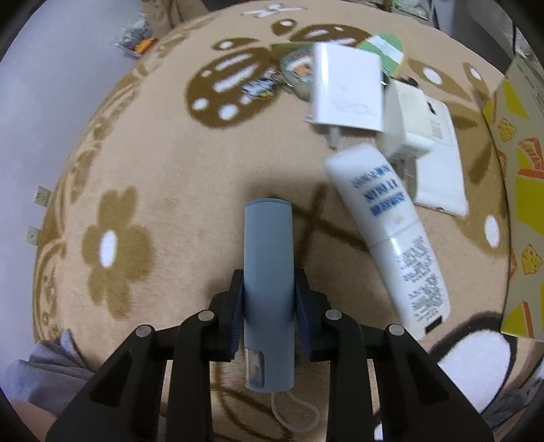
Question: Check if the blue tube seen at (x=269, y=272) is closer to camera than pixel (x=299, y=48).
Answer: Yes

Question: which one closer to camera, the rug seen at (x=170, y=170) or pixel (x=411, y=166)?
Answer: pixel (x=411, y=166)

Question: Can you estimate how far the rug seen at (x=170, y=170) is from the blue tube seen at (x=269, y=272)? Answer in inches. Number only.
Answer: 5.0

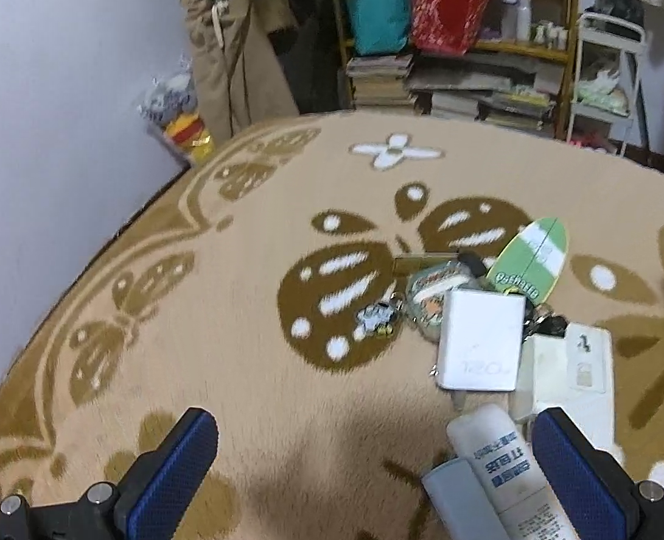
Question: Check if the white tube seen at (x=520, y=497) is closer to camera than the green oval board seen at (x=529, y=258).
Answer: Yes

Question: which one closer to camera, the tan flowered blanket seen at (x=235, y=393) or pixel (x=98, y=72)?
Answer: tan flowered blanket seen at (x=235, y=393)

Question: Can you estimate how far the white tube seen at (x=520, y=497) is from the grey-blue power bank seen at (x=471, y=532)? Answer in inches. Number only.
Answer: 1.4

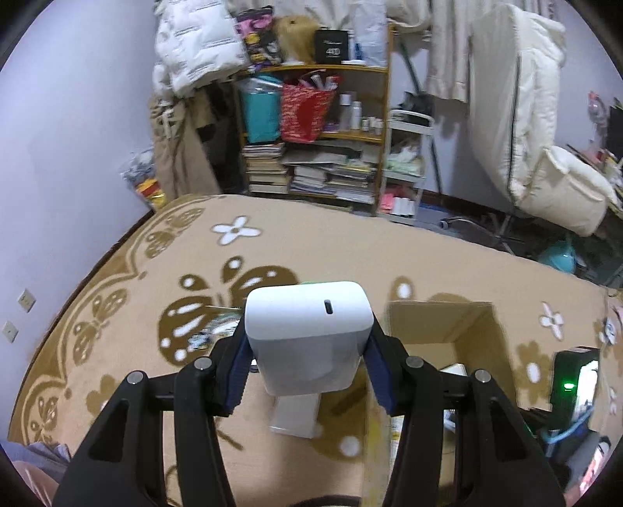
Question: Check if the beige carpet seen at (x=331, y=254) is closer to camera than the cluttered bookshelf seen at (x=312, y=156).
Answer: Yes

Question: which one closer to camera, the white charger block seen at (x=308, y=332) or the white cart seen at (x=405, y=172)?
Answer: white charger block

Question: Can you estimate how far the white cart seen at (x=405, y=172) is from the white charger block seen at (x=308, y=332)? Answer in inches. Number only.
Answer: 41.6

